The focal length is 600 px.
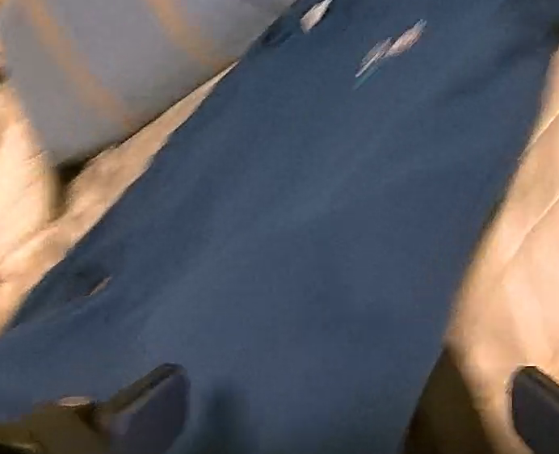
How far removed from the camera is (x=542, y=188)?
0.270 meters

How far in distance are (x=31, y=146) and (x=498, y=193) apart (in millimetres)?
892

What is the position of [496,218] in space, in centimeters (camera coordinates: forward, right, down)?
(28.2, 10.5, -0.4)

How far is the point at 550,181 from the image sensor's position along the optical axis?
26.9cm

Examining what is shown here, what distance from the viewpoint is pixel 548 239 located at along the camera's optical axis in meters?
0.251

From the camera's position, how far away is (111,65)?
2.873ft

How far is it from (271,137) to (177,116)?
374 millimetres

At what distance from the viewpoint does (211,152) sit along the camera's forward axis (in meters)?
0.598

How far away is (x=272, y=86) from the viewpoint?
0.616 meters

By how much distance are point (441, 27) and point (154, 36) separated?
50.7 centimetres

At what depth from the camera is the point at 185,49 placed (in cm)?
82.5

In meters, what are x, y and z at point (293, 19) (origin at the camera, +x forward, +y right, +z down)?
(0.676, 0.013, -0.240)

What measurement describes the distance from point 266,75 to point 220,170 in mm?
145

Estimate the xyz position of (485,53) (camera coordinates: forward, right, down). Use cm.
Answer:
(34.5, 12.4, -10.7)

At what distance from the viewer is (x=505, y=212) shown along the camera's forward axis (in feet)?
0.918

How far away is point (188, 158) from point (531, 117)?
42.2 cm

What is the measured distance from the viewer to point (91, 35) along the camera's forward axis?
857mm

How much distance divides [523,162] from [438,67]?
4.85 inches
